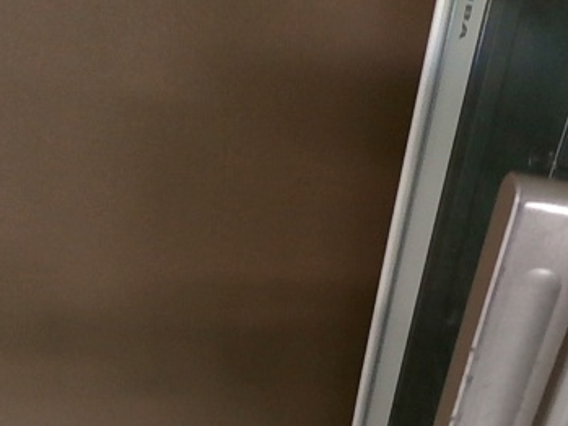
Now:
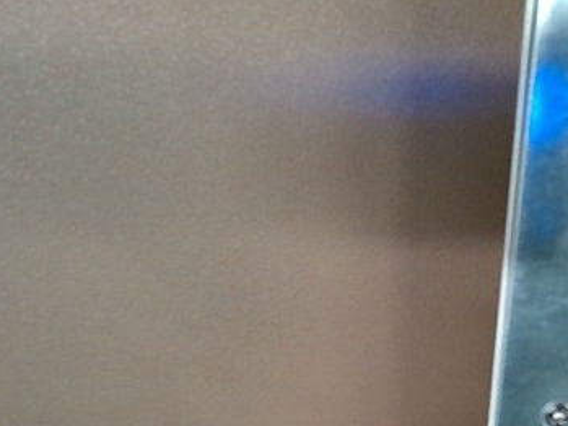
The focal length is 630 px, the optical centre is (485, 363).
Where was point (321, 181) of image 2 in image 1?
out of view
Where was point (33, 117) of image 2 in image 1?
out of view
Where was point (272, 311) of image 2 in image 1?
out of view
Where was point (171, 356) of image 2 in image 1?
out of view
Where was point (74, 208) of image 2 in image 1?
out of view
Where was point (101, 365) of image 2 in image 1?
out of view
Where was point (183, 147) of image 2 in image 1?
out of view
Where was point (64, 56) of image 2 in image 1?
out of view
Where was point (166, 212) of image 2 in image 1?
out of view
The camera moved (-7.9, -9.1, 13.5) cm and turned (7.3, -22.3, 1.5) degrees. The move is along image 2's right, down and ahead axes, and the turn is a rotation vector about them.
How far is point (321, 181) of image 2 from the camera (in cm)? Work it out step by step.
Match in image 1: out of view, so can't triangulate
Depth ≈ 12.6 cm
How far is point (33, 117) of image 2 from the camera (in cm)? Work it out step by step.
Match in image 1: out of view, so can't triangulate
Depth ≈ 11.7 cm
